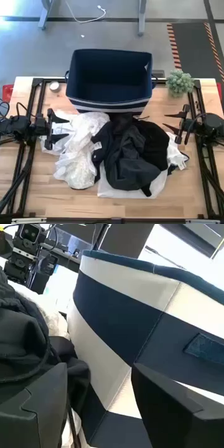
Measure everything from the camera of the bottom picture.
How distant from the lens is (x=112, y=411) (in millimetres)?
233

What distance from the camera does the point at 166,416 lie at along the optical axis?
0.075 metres

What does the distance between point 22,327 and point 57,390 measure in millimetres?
200

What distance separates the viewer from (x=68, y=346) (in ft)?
1.065

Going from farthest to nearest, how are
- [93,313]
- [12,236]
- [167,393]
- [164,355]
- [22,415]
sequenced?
[12,236] > [93,313] > [164,355] > [167,393] > [22,415]

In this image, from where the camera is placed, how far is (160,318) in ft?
0.627

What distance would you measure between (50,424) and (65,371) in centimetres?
3.0

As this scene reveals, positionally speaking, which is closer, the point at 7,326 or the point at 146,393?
the point at 146,393

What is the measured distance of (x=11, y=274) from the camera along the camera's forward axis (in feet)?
2.028

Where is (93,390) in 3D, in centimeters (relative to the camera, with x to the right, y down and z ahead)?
(-2.5, 7.1, 26.2)

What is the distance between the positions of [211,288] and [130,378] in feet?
0.368

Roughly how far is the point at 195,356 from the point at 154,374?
13.6cm

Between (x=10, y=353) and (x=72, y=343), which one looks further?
(x=72, y=343)

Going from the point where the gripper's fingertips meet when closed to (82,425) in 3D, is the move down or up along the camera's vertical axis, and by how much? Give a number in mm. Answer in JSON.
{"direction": "down", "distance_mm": 103}

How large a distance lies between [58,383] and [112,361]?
0.158 m

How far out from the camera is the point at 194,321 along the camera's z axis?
7.77 inches

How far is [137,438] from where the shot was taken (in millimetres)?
256

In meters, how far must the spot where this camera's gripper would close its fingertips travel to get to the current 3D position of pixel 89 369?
0.171

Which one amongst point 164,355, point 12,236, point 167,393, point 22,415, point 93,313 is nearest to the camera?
point 22,415

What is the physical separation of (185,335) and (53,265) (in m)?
0.466

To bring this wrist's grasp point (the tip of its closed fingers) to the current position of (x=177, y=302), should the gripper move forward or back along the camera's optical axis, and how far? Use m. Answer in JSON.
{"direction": "forward", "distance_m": 0.078}

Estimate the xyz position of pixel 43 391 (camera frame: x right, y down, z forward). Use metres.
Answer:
(-0.024, 0.020, 0.068)

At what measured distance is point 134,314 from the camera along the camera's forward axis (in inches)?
8.49

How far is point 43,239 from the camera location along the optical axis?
0.519 m

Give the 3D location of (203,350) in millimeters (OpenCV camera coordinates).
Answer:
(87, 14, 212)

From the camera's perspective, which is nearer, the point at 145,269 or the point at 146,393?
the point at 146,393

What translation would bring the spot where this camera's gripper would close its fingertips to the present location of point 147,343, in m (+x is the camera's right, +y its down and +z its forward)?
(0.039, -0.012, 0.089)
